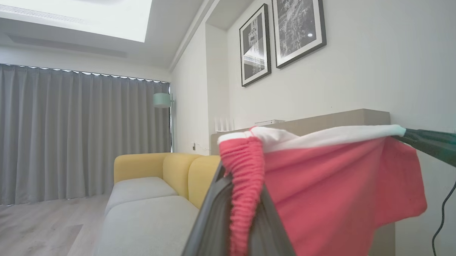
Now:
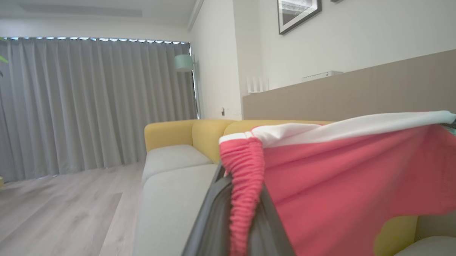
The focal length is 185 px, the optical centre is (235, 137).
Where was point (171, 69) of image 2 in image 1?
[149, 105]
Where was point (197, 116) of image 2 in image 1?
[170, 150]
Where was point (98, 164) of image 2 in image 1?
[59, 195]
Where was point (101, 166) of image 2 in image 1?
[62, 197]
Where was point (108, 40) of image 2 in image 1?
[91, 74]
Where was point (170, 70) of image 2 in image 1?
[148, 105]
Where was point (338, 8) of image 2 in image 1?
[282, 73]
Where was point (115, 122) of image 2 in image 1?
[85, 152]
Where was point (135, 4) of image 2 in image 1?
[122, 47]
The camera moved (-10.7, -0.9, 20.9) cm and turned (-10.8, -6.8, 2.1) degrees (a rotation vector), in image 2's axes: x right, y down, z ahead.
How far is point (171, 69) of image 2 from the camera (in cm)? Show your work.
Same point in image 1: (149, 105)
Lens distortion: small
With the camera's turn undone = (149, 105) rotated by (10.8, 6.8, -2.1) degrees = (169, 73)
Disparity in y = 73 - 69 = 4 px, too small to triangulate
Depth by eye ≈ 336.1 cm
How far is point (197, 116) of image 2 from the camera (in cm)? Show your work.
Same point in image 1: (170, 150)
Lens distortion: small
With the camera's turn undone = (170, 150) rotated by (10.8, 6.8, -2.1) degrees = (194, 117)
Disparity in x = 194 - 197 = -3 px, too small to triangulate
Depth by eye ≈ 360.8 cm
